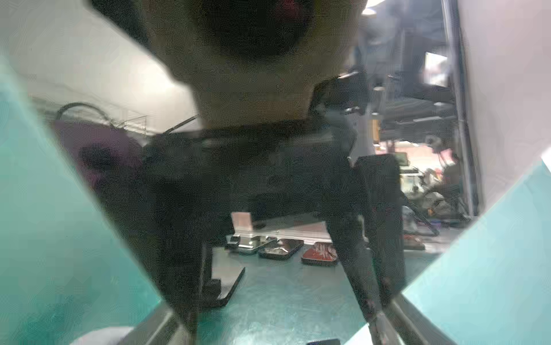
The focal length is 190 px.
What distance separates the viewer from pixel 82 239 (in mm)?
150

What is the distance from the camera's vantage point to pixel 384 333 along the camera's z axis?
0.250 feet

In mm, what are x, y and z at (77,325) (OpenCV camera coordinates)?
(-153, 110, 144)

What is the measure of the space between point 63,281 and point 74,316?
26 mm

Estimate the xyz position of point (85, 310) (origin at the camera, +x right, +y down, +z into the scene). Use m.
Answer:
(-0.149, 0.101, 0.145)

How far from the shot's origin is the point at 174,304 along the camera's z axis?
7.3 centimetres

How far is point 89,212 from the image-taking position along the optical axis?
15.3cm

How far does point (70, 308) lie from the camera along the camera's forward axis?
0.144 m

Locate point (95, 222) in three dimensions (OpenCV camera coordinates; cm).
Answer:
(-14.9, 4.2, 15.2)

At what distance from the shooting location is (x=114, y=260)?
15.1 cm

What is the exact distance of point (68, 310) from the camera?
0.472 feet

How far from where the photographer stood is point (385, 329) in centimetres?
7.5

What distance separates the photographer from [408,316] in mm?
63

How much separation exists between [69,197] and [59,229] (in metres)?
0.023
